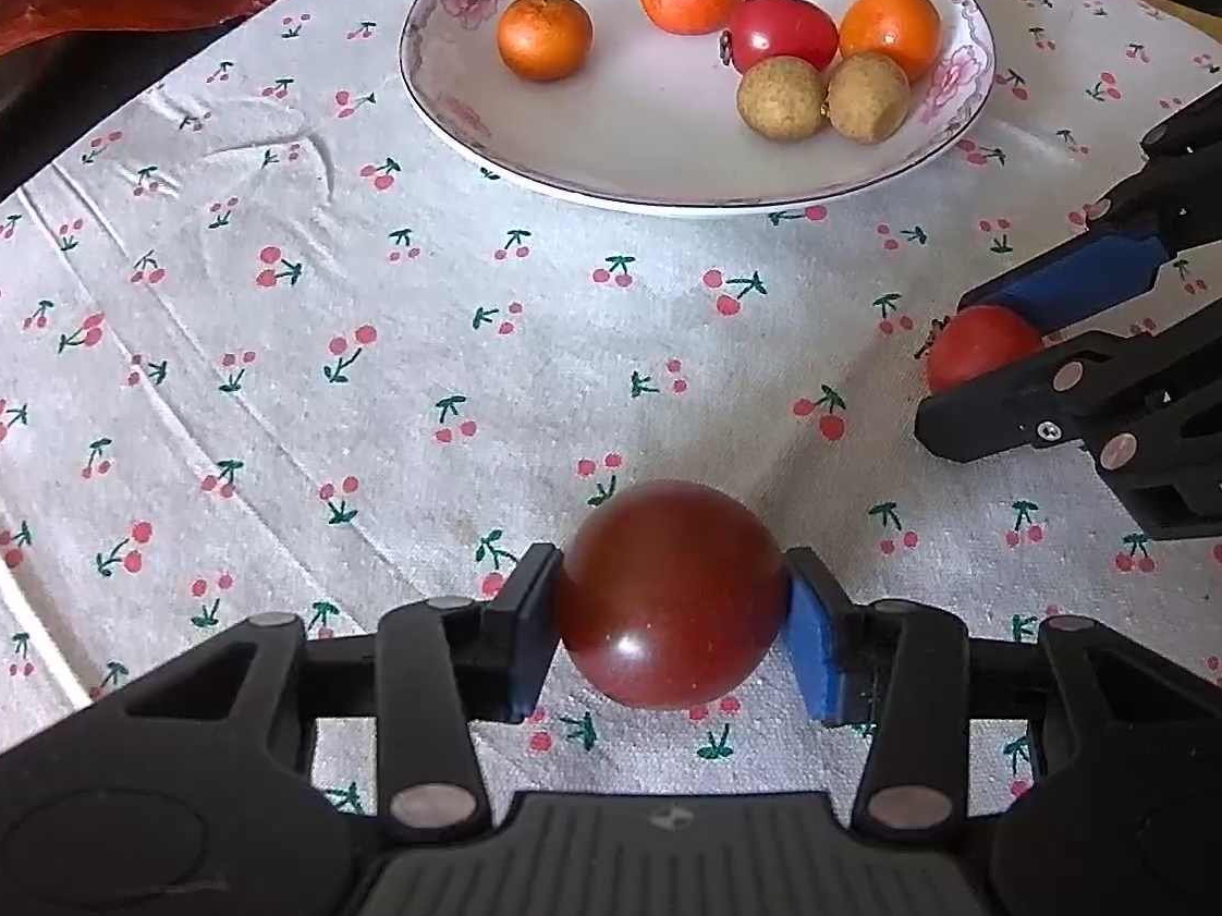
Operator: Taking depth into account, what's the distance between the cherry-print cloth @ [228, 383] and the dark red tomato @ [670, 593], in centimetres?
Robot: 14.1 cm.
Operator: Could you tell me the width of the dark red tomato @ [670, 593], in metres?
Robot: 0.038 m.
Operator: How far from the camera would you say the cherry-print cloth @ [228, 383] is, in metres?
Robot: 0.194 m.
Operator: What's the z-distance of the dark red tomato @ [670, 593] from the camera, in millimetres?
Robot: 125 mm.
